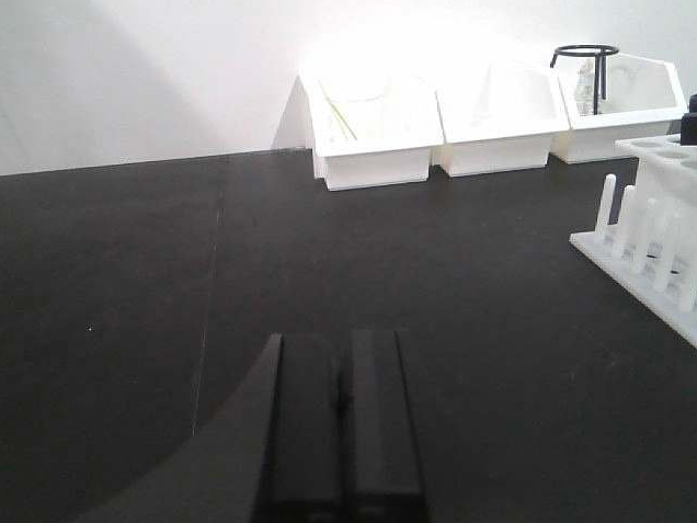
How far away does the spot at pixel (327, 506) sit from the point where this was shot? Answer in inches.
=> approximately 2.9 in
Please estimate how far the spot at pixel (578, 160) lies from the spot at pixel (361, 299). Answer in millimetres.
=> approximately 419 mm
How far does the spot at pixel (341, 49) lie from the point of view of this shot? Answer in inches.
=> approximately 31.2 in
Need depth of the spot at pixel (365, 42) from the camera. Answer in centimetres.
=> approximately 79.2 cm
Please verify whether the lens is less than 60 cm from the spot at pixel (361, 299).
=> yep
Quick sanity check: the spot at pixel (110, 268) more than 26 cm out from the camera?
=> yep
